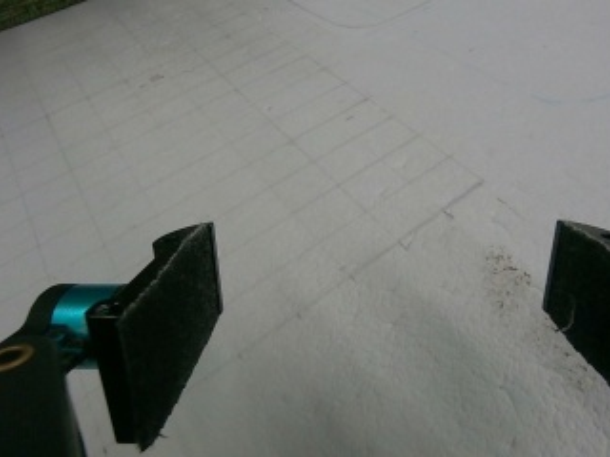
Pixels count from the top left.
Query: Camera-to-point at <216, 134> range?
Result: 8.5 inches
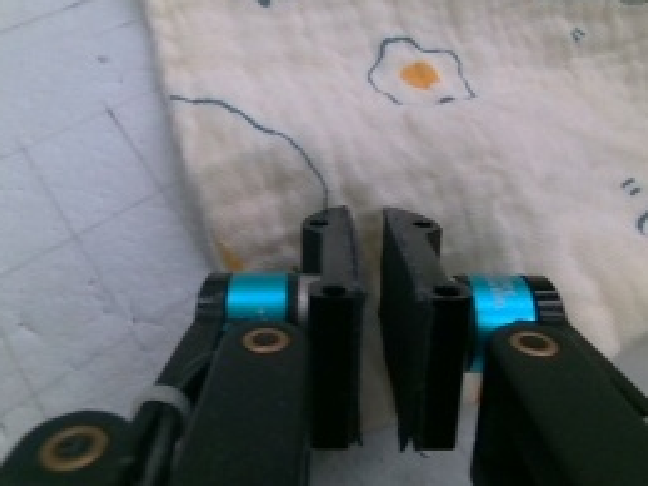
Query: Camera-to-point at <529, 194> range?
Result: 4.5 inches
